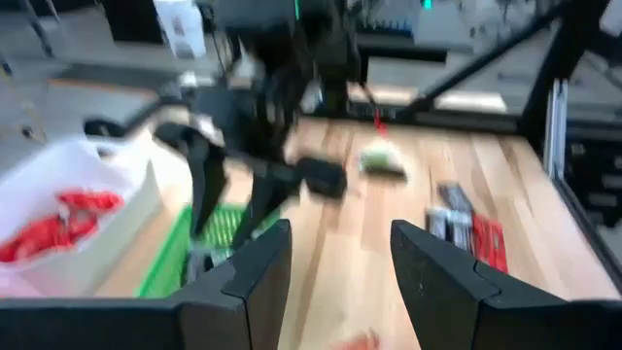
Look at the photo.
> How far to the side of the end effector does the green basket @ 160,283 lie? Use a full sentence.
In the left-right direction, the green basket @ 160,283 is displaced from the claw by 15.7 cm left.
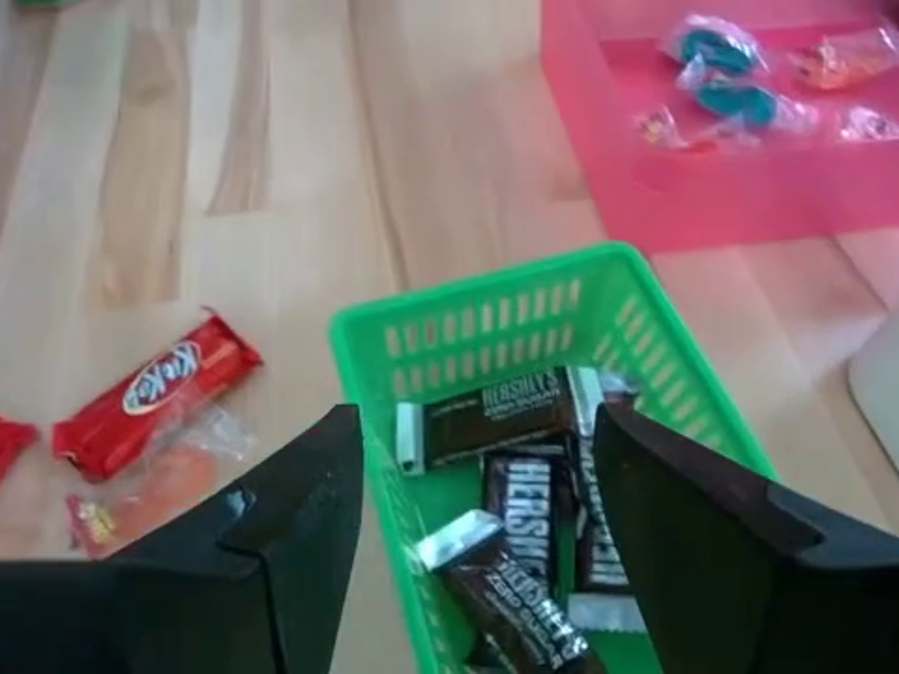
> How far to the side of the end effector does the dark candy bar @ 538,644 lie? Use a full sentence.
In the left-right direction, the dark candy bar @ 538,644 is displaced from the claw by 1.9 cm right.
